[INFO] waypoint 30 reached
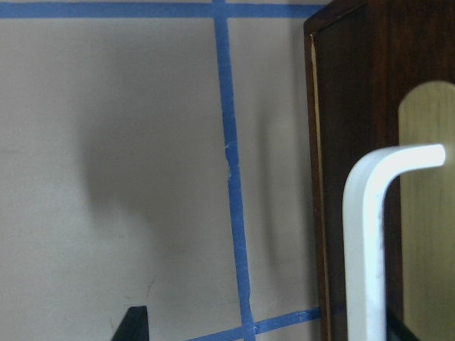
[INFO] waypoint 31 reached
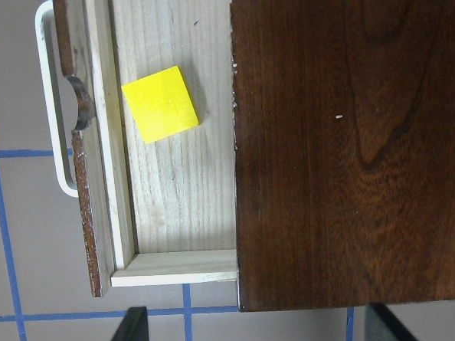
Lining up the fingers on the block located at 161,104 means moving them 3 inches left and 4 inches up.
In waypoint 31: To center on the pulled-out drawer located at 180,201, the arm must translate left.
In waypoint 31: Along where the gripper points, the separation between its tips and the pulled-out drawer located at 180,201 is 8 inches.
